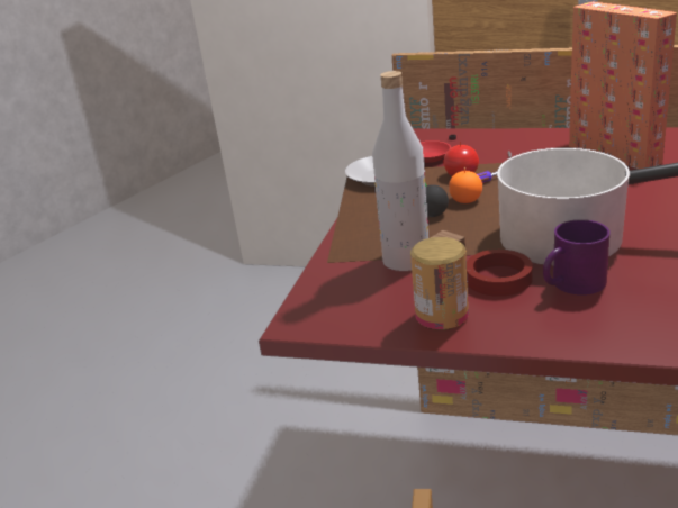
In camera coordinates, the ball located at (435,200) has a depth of 1.31 meters.
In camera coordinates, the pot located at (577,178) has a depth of 1.27 meters.
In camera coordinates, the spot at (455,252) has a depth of 1.00 meters.
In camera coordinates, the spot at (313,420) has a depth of 2.32 meters.
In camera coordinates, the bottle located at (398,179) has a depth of 1.12 meters.
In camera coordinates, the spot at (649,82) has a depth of 1.34 meters.
